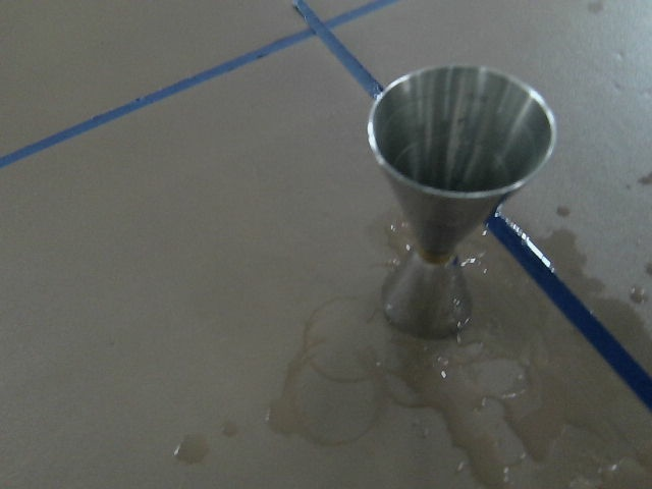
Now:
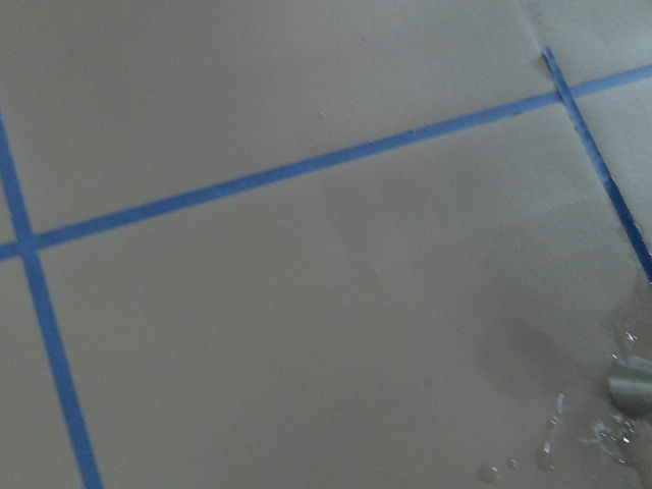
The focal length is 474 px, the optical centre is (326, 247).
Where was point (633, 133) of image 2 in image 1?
[402, 40]
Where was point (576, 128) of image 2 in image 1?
[331, 52]
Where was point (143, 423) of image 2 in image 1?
out of view
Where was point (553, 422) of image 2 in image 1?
[296, 363]
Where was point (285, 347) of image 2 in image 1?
out of view
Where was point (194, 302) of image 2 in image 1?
out of view
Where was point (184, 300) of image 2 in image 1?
out of view
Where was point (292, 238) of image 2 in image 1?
out of view
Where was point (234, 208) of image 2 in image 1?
out of view
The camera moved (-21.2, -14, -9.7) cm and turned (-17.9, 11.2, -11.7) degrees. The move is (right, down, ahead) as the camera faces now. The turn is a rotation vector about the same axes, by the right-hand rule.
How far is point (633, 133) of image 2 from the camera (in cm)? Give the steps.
Same point in image 1: (402, 40)
Lens distortion: small
Without the rotation = (402, 40) rotated by (17.9, -11.2, 11.7) degrees = (380, -147)
Disparity in y = -147 − 133 = -280 px
Pixels from centre = -147 − 247 = -394 px
Depth = (focal length × move down − pixels from centre × move ahead) ÷ disparity = (474 × (-14) − (-394) × (-9.7)) ÷ (-280) = (-6636 − 3821.8) ÷ (-280) = -10457.8 ÷ (-280) = 37.3 cm
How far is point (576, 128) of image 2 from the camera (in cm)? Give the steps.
Same point in image 1: (331, 52)
Lens distortion: small
Without the rotation = (331, 52) rotated by (17.9, -11.2, 11.7) degrees = (295, -161)
Disparity in y = -161 − 128 = -289 px
Pixels from centre = -161 − 247 = -408 px
Depth = (focal length × move down − pixels from centre × move ahead) ÷ disparity = (474 × (-14) − (-408) × (-9.7)) ÷ (-289) = (-6636 − 3957.6) ÷ (-289) = -10593.6 ÷ (-289) = 36.7 cm
